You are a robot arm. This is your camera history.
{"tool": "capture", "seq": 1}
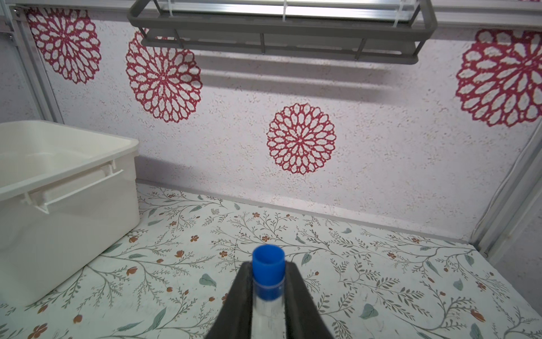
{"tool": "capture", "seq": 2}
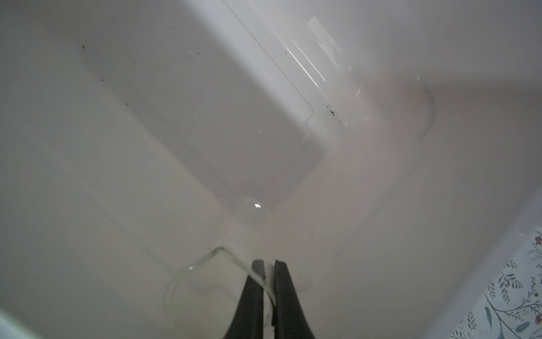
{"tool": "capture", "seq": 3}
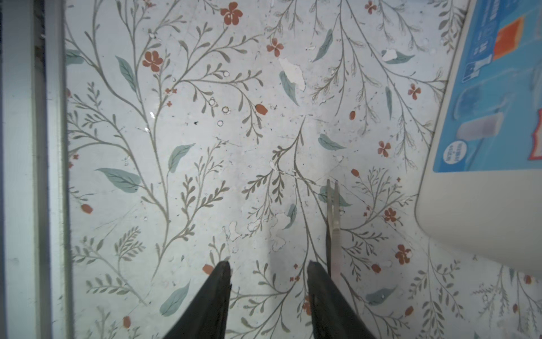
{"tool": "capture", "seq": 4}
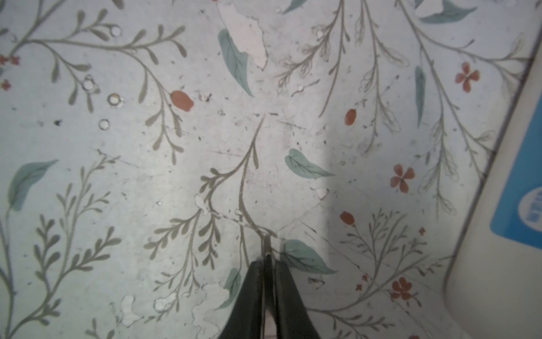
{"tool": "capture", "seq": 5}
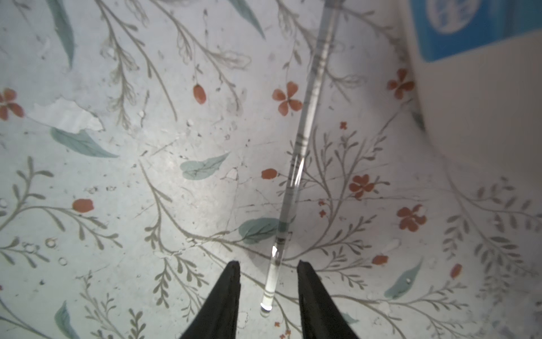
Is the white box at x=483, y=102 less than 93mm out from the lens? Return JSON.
{"estimate": true}
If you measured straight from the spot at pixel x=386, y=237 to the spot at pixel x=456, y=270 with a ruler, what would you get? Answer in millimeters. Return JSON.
{"estimate_mm": 52}
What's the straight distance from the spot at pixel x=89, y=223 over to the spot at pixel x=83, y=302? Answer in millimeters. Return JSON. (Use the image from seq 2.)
{"estimate_mm": 83}
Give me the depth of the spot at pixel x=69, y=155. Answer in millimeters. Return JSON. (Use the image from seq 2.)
{"estimate_mm": 200}
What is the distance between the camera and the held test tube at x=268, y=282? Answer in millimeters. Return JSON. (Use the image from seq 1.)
{"estimate_mm": 82}
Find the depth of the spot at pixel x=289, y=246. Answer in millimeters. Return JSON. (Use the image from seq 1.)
{"estimate_mm": 390}
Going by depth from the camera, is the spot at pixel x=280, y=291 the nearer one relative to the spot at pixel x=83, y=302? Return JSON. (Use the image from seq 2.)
{"estimate": true}
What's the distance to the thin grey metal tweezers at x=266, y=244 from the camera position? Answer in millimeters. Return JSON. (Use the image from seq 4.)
{"estimate_mm": 98}
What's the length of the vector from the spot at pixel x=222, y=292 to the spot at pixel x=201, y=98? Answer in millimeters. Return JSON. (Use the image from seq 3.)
{"estimate_mm": 136}
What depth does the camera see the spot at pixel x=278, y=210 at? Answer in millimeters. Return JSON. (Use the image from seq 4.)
{"estimate_mm": 98}
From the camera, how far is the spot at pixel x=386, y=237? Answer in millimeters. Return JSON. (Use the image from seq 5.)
{"estimate_mm": 110}
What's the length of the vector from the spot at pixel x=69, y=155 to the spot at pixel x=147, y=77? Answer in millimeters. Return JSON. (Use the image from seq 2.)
{"estimate_mm": 112}
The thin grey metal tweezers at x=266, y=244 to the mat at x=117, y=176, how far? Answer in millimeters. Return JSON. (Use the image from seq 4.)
{"estimate_mm": 79}
